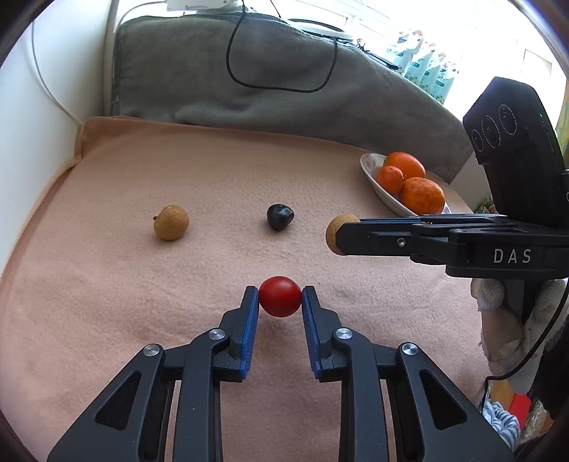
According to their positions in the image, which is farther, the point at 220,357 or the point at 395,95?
the point at 395,95

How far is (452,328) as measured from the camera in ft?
0.52

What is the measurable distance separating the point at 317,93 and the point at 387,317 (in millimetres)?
311

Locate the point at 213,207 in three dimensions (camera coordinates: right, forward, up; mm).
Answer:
(-64, 200, 28)

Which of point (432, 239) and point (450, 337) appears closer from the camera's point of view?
point (432, 239)

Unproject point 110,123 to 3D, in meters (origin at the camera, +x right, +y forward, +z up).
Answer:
(-0.242, 0.208, 0.161)

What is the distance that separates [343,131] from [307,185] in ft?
0.52

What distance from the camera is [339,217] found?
5.43 inches

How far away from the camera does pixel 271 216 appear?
196 millimetres

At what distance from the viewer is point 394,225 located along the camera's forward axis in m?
0.11

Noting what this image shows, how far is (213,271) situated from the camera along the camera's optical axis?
0.505 feet

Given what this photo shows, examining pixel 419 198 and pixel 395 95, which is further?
pixel 395 95

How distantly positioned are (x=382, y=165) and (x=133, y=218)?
0.37 metres

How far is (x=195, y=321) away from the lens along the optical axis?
0.407ft

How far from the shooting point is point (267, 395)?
10.3 cm

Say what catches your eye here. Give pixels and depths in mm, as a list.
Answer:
- grey cushion [284, 96]: 278 mm
- pink blanket [213, 177]: 229 mm
- red cherry tomato [279, 296]: 117 mm
- white floral dish [384, 195]: 259 mm
- dark plum-like fruit [280, 217]: 194 mm

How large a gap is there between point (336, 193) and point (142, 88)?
13.02 inches

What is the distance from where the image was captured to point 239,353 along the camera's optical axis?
0.07 m
